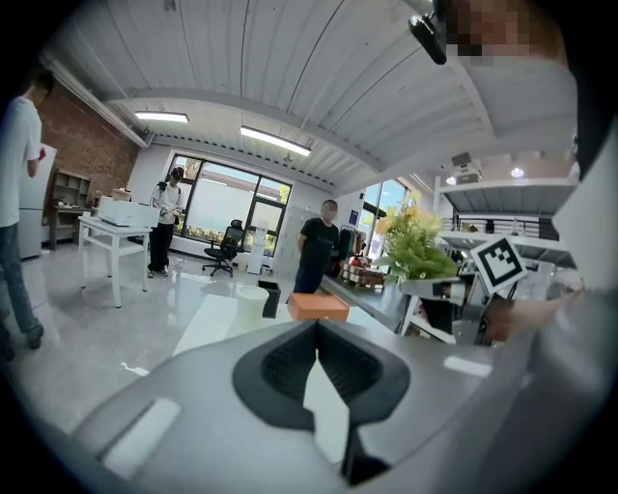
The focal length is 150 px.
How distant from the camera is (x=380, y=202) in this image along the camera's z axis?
488.5 cm

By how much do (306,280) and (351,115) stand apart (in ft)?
7.273

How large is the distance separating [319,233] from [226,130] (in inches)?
113.13

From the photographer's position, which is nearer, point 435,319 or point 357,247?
point 435,319

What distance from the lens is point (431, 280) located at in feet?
0.580

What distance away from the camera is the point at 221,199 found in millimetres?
3332

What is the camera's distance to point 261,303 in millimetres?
239

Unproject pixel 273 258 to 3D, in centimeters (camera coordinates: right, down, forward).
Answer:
(-103.1, 30.9, 384.1)

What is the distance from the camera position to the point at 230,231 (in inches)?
114.89

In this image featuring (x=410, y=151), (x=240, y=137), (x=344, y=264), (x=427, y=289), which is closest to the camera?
(x=427, y=289)

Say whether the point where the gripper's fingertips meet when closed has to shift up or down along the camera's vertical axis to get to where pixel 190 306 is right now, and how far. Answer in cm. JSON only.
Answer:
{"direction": "down", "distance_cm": 66.0}

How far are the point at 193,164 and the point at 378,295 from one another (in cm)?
553.1

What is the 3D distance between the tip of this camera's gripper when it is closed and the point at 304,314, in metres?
0.456

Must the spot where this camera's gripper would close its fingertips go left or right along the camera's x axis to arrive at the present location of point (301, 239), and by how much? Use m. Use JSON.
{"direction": "left", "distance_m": 0.128}

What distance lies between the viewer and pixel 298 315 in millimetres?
511

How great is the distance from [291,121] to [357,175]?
74.70 inches

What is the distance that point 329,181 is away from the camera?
3.862m

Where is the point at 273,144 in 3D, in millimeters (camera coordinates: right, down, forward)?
(-786, -2111, 2585)

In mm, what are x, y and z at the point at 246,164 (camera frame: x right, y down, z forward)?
(-1654, -2087, 3227)

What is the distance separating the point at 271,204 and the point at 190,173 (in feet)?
7.792

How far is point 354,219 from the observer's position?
14.763 ft

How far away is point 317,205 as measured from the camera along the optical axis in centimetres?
402.9

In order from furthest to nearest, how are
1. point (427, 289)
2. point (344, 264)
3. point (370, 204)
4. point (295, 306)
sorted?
point (370, 204), point (344, 264), point (295, 306), point (427, 289)

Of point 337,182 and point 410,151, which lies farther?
point 337,182

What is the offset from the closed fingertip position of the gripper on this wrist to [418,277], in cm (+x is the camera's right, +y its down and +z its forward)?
(16.7, -0.3, 9.6)

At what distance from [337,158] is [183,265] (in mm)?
3773
